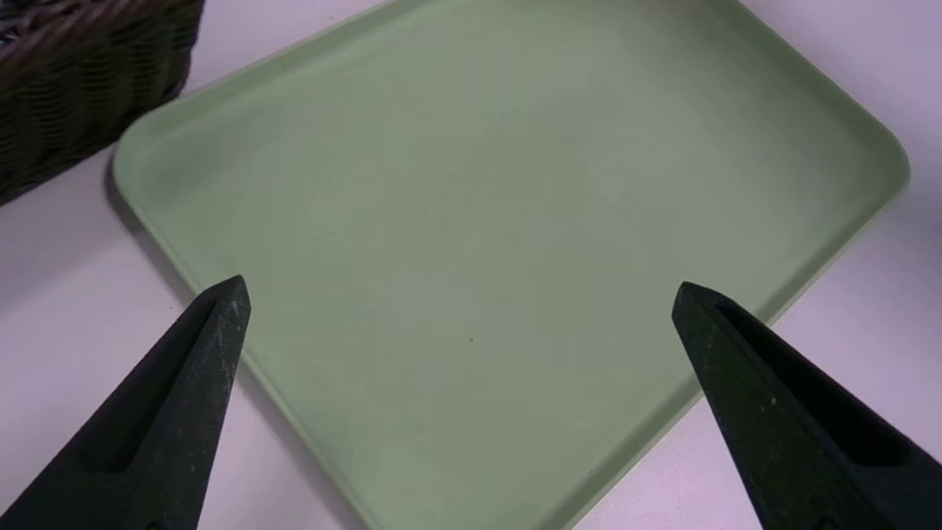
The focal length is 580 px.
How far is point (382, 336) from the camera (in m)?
0.265
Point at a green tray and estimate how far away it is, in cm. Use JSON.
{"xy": [465, 180], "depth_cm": 30.4}
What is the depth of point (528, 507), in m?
0.245
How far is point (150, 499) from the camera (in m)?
0.075
